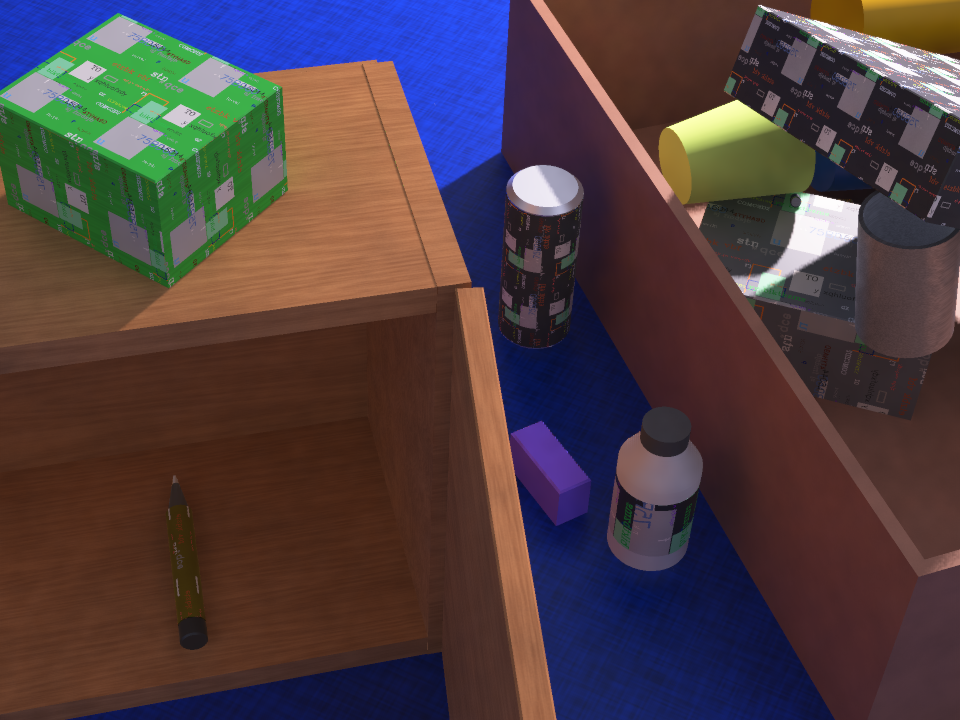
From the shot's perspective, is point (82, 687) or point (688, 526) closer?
point (82, 687)

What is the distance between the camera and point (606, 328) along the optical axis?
1.25m

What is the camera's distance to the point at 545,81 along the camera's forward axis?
1259 mm

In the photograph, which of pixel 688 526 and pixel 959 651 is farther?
pixel 688 526

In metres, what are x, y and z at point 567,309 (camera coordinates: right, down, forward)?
(0.063, -0.036, 1.218)

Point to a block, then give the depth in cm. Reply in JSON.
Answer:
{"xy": [550, 473], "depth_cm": 110.5}

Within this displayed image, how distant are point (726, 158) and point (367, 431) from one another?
1.032 feet

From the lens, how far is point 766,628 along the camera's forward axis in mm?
1066

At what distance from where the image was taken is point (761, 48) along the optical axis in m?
1.11

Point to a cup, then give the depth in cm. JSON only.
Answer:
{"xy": [733, 157], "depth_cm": 118.7}

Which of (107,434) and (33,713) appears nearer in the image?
(33,713)

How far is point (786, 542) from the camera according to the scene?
3.383 ft

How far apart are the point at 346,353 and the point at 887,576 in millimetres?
383

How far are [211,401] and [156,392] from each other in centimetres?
3.8

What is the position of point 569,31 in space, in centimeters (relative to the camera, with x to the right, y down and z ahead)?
(7.0, -25.6, 132.4)

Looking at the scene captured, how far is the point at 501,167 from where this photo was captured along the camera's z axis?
138.3 cm

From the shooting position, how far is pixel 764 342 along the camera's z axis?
1004 millimetres

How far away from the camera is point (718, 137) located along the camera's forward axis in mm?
1188

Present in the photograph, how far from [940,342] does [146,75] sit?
0.56 meters
